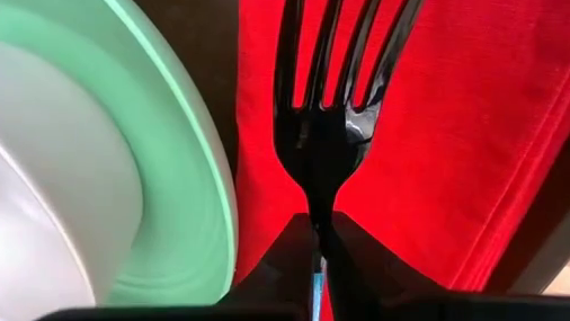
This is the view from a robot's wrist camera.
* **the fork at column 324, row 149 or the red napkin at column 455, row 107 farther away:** The red napkin.
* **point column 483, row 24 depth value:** 11 cm.
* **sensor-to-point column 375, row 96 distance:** 9 cm.
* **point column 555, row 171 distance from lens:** 12 cm.
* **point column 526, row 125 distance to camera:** 12 cm.
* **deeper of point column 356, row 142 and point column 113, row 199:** Point column 113, row 199.
